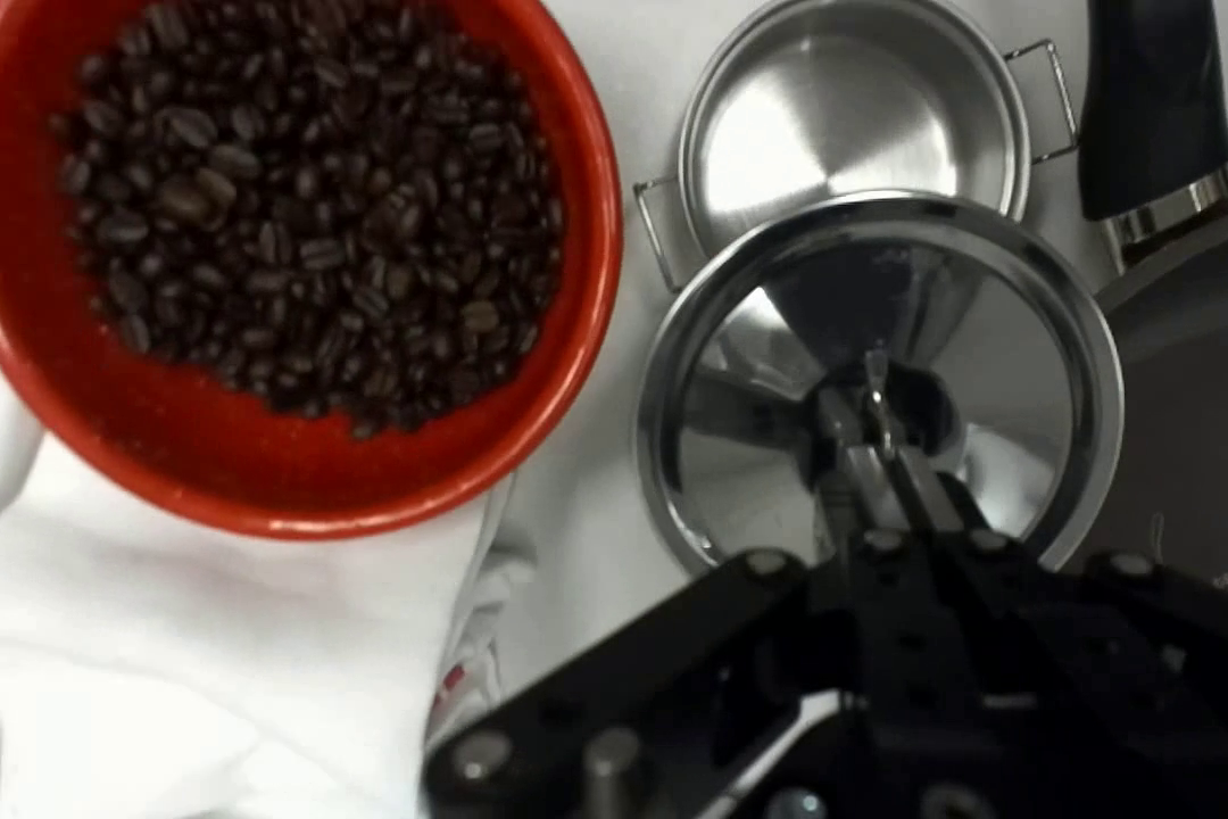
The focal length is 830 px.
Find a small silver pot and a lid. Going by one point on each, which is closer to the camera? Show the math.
Small silver pot: at (835, 114), depth: about 26.0 cm
Lid: at (1012, 329), depth: about 18.1 cm
Compare the depths: 18.1 < 26.0
Closer to the camera: lid
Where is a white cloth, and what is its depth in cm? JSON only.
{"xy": [226, 660], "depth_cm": 23.2}
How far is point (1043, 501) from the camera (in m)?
0.189
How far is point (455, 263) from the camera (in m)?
0.243
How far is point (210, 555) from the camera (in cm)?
22.9
